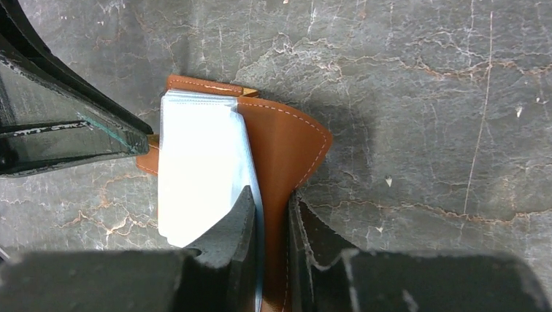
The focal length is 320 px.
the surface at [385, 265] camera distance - 0.03 meters
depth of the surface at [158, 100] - 0.23 meters
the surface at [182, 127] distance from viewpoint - 0.19 meters
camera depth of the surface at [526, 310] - 0.03 meters
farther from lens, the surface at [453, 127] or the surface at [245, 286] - the surface at [453, 127]
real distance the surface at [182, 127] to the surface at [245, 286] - 0.14 meters
